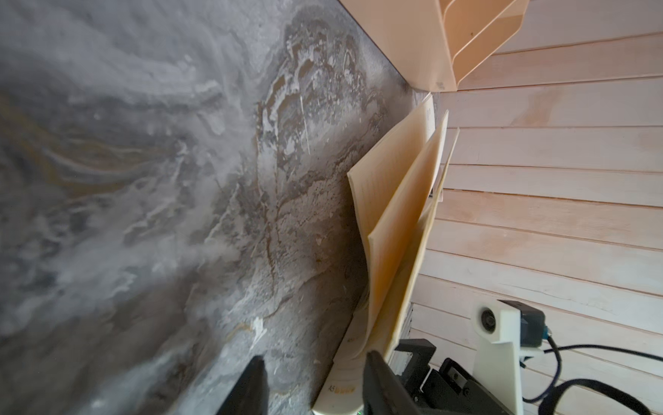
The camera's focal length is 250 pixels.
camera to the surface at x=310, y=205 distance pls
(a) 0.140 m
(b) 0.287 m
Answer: a
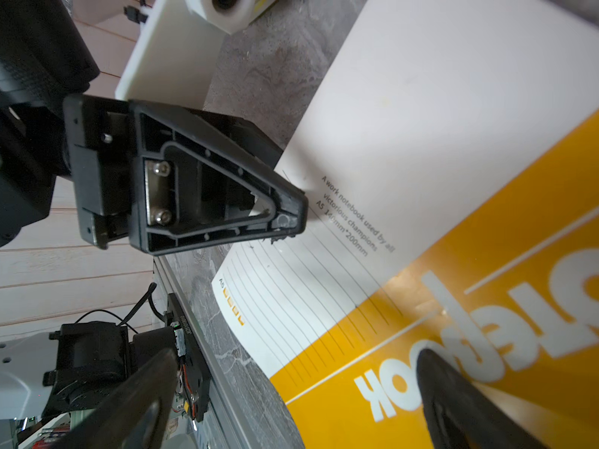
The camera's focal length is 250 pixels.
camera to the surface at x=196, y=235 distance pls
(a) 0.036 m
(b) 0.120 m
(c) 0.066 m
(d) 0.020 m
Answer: b
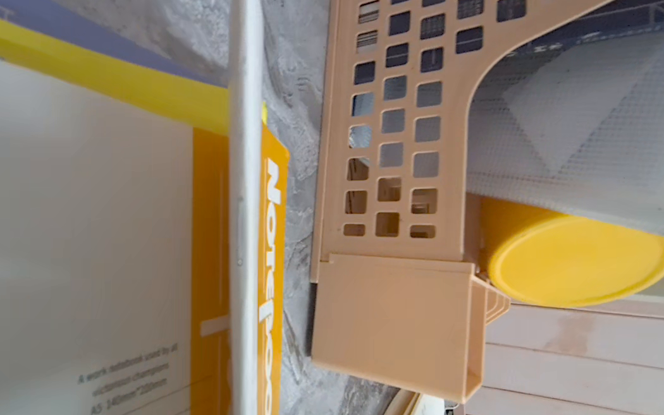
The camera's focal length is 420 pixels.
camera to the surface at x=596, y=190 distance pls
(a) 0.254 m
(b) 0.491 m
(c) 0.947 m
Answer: a
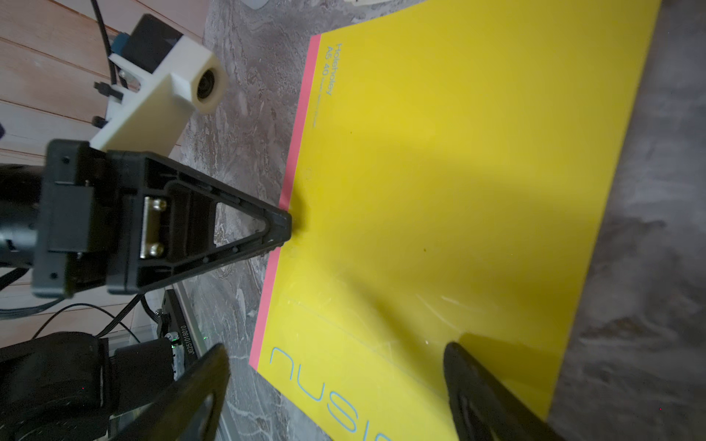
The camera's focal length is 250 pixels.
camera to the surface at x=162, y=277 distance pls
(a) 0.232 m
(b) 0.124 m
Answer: b
